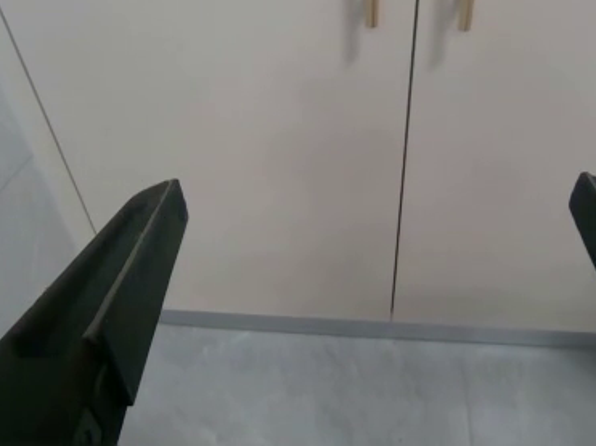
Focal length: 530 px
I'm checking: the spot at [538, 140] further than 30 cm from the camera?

Yep

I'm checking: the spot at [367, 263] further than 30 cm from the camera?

Yep

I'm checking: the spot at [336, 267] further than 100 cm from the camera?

Nope

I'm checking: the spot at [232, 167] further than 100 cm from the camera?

Nope

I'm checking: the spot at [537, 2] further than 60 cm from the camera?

Nope

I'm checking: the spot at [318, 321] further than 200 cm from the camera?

Nope

